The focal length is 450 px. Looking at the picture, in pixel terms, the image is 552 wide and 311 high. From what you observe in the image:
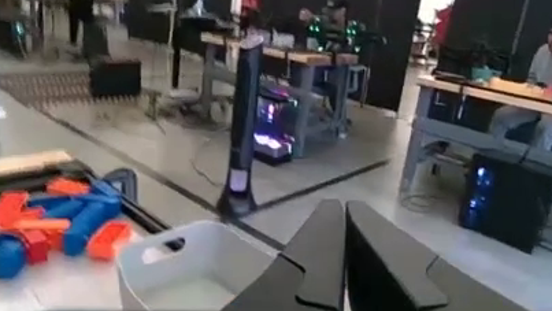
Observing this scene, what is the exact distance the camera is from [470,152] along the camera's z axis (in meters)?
2.887

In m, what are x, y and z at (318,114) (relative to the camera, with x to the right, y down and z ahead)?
(0.376, -0.364, 3.914)

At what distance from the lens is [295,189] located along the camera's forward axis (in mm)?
2929

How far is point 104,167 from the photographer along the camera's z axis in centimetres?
287.6

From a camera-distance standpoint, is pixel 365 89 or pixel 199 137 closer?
pixel 199 137

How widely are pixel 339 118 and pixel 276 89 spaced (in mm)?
800

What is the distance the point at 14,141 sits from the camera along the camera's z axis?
9.966 ft

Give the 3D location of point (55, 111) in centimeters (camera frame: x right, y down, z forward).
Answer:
(-187.4, -37.6, 385.1)

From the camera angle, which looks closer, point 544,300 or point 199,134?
point 544,300

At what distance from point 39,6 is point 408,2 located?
3.606m

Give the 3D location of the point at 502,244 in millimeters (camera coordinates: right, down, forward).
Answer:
(1314, 516, 2536)

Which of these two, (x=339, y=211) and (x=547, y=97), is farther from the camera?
(x=547, y=97)

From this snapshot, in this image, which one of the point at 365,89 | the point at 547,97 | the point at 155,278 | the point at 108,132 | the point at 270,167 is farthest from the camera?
the point at 365,89

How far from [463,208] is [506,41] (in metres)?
1.447

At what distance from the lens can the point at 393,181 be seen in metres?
3.272

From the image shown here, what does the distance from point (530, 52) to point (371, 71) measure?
4.936 feet

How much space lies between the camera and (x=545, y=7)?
10.283 ft

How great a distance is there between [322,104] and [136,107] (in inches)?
70.13

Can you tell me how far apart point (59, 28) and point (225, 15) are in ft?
5.826

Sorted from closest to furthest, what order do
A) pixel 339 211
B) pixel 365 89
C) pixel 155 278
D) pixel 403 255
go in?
pixel 403 255
pixel 339 211
pixel 155 278
pixel 365 89

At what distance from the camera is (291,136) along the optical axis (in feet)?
11.688

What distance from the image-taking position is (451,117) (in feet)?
9.759

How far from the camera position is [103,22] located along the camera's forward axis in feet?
14.806
